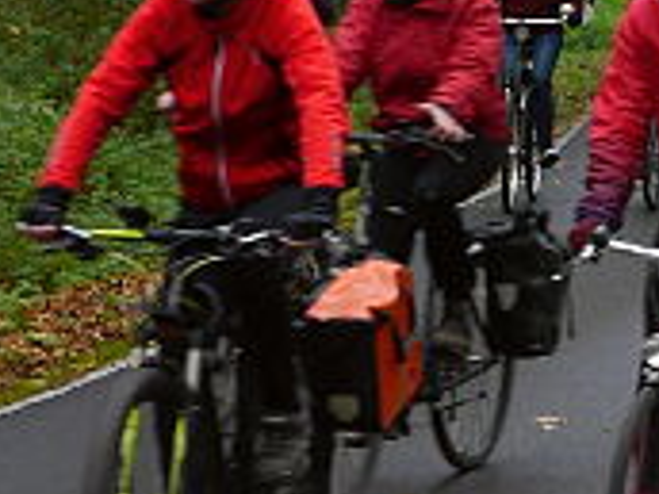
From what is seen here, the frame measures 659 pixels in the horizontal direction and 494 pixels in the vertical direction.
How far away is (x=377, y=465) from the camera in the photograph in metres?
10.6

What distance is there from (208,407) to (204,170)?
886mm

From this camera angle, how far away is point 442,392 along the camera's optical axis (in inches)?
406

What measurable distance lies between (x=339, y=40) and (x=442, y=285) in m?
1.04

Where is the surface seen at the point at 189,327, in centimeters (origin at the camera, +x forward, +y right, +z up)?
(740, -35, -21)

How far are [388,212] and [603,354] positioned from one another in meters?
3.21

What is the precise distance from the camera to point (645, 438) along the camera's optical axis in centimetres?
701

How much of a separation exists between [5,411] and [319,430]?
428cm

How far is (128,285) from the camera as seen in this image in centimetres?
1595

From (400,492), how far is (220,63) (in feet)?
9.03

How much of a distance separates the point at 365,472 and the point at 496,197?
388 inches

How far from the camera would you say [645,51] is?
7596mm

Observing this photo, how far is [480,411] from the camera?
420 inches

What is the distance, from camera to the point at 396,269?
25.8ft

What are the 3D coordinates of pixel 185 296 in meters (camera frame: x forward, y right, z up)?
(7.40, -0.36, -0.13)

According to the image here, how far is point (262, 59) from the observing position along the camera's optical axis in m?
7.80

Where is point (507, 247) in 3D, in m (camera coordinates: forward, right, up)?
(9.91, 0.61, 0.00)

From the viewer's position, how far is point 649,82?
7626 millimetres
